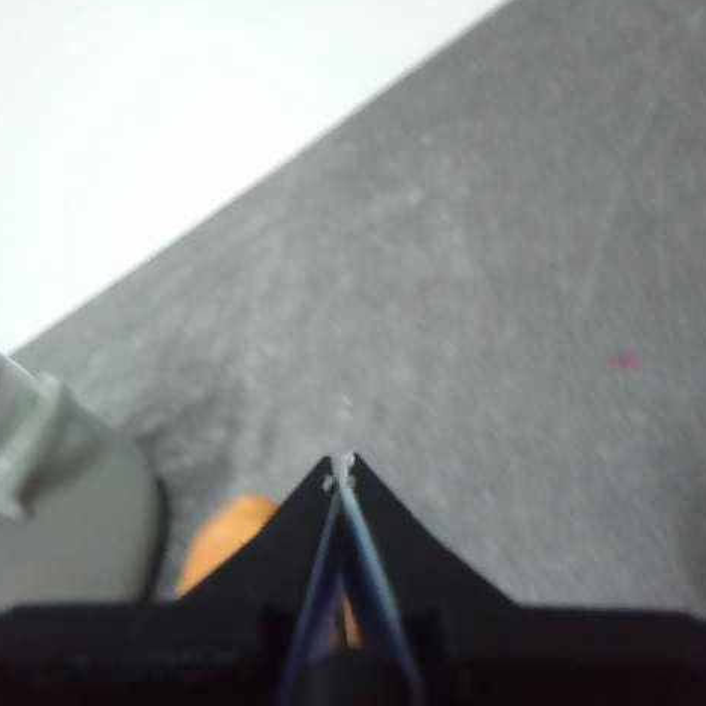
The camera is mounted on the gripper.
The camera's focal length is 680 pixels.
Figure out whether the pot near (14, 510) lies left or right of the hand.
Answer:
Left
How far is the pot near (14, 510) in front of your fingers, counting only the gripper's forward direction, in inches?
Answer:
5.9 in
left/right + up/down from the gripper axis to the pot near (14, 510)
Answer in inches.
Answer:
Left 5.9 in / down 4.5 in
